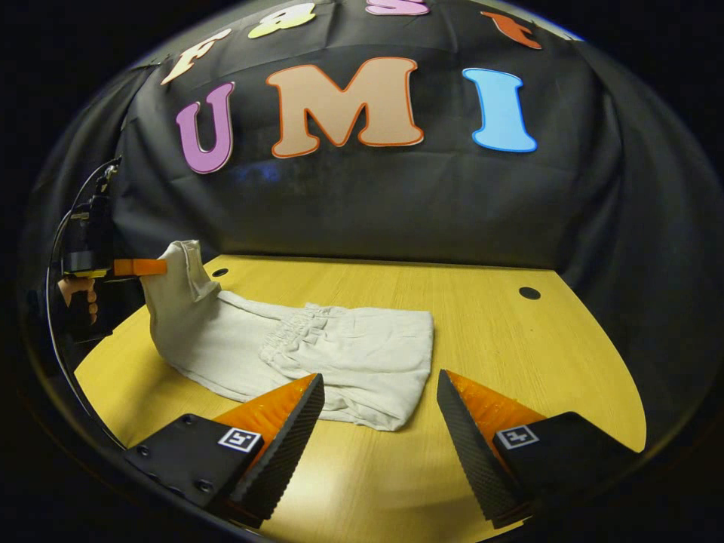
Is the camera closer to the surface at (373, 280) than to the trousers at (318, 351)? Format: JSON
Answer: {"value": false}
